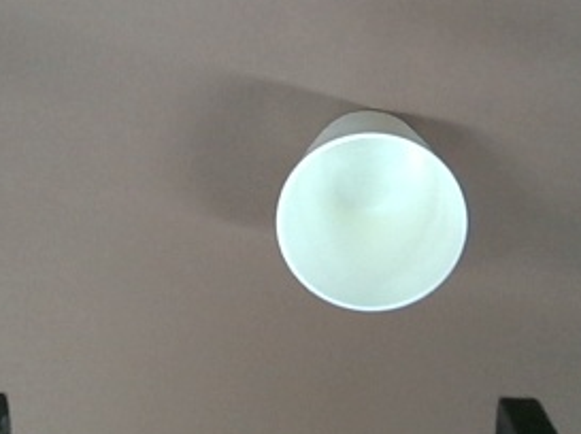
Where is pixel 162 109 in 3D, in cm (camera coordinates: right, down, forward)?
(-6.3, -5.4, 40.9)

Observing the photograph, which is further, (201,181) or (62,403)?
(62,403)

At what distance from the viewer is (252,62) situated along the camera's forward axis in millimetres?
398

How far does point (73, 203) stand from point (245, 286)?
0.099m

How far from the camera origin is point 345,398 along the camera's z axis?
46.1 cm

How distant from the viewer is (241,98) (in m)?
0.405

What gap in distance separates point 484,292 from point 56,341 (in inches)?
9.11

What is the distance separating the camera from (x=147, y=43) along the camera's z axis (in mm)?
398

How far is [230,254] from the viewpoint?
435 millimetres

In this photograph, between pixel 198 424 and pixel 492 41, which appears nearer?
pixel 492 41

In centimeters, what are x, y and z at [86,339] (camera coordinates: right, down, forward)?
(-11.1, 6.5, 45.8)

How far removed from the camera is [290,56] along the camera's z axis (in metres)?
0.396

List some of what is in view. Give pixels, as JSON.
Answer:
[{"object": "cup", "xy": [371, 211]}]

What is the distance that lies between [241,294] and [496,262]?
0.439ft

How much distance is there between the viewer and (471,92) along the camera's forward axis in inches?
15.59

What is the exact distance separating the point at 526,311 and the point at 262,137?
16.6cm

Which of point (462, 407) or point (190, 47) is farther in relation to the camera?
point (462, 407)

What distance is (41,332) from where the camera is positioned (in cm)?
45.9
